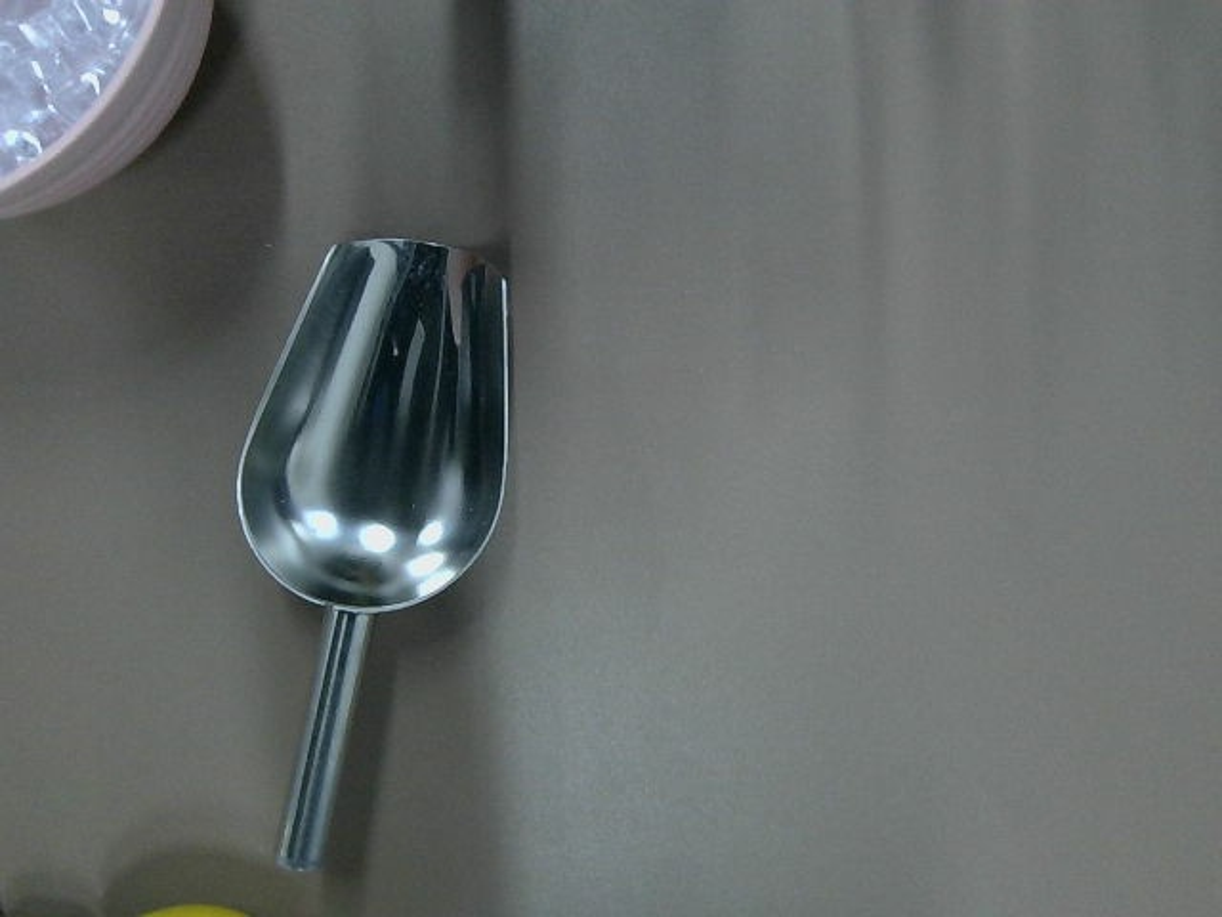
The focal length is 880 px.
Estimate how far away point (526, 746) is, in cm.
37.1
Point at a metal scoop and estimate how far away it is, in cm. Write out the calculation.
Pixel: (371, 476)
Opposite edges: (239, 498), (441, 588)
Span in the image = √((441 - 239)² + (588 - 498)²) = 221 px
Physical span ≈ 8.2 cm
Depth = focal length · physical span / span in the image = 880 · 8.2 / 221 = 32.7 cm
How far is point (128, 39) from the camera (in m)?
0.294
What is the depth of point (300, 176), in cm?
35.7
